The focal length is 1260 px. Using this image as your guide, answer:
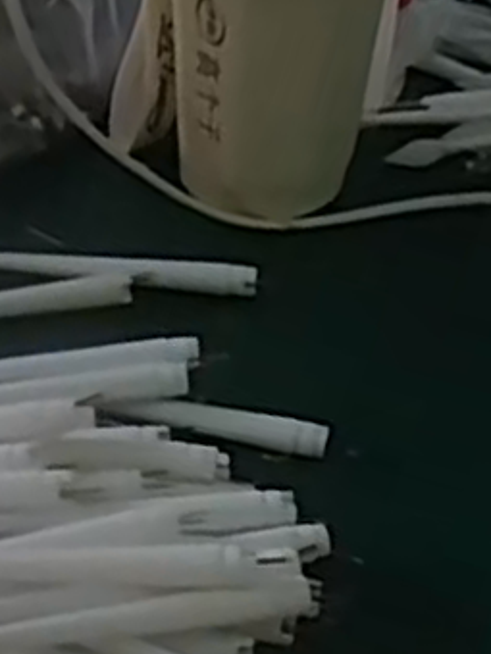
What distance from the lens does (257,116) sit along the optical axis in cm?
49.9

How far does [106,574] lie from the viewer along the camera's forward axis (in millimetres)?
351

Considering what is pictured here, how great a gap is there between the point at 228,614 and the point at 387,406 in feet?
0.879

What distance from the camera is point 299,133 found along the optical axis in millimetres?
507

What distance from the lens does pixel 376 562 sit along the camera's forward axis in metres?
0.602

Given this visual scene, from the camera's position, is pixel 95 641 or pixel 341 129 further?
pixel 341 129

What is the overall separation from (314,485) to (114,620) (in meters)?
0.269

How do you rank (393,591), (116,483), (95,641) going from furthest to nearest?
(393,591), (116,483), (95,641)

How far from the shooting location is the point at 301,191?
1.718 feet

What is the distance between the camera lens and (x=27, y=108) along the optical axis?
21.27 inches

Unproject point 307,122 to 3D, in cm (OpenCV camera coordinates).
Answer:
(2.3, -7.9, 50.4)

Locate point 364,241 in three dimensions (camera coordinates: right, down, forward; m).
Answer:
(0.055, -0.039, 0.602)

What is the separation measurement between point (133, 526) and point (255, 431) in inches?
3.02

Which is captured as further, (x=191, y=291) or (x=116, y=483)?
(x=191, y=291)

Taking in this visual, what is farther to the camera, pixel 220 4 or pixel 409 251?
pixel 409 251

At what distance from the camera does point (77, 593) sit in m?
0.349

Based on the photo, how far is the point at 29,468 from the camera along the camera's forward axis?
1.251 feet

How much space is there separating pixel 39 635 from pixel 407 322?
0.305 meters

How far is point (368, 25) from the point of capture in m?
0.491

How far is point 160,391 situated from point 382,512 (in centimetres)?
21.1

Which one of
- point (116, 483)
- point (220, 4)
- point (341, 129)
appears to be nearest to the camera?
point (116, 483)

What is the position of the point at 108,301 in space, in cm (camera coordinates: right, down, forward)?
(-5.2, -1.0, 48.2)

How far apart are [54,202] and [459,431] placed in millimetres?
215
